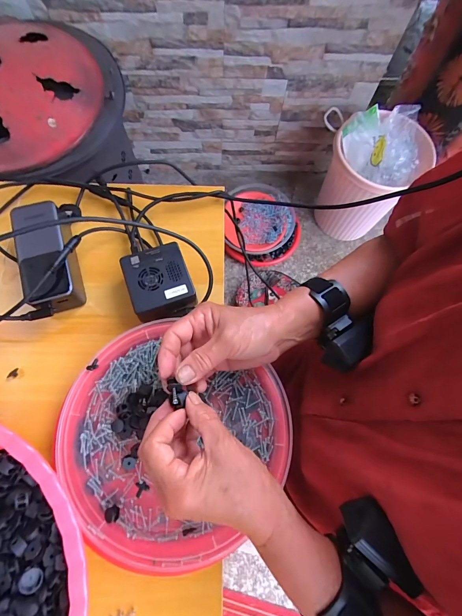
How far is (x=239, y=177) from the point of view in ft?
3.585

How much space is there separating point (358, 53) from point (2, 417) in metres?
1.011

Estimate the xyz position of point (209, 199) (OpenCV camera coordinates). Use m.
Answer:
(-0.032, -0.158, 0.456)

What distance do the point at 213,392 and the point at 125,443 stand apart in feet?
0.342

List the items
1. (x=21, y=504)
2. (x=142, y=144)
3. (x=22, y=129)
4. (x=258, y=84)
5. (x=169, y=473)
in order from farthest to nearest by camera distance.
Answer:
(x=142, y=144)
(x=258, y=84)
(x=22, y=129)
(x=21, y=504)
(x=169, y=473)

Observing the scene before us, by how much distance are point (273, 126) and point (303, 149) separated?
0.143 m

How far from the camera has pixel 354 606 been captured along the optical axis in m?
0.215

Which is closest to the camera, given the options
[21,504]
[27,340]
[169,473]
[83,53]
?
[169,473]

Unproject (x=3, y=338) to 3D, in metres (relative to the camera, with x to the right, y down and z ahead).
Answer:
(-0.280, 0.038, 0.387)

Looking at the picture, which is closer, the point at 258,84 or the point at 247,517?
the point at 247,517

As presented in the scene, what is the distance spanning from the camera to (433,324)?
23.1 centimetres

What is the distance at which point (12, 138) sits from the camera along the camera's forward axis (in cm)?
52.2

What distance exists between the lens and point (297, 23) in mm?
689

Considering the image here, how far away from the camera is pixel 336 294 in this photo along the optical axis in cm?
32.2

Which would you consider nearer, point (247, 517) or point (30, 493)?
point (247, 517)

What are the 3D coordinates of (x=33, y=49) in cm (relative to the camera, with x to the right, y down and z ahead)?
(-34.3, -44.7, 54.3)

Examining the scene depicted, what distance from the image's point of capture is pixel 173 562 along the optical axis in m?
0.293

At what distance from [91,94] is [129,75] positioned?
259 mm

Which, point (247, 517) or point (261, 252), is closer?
point (247, 517)

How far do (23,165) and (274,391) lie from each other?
561mm

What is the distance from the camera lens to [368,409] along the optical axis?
289mm

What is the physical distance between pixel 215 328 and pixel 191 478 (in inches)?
4.89

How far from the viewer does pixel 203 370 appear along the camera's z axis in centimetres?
27.6
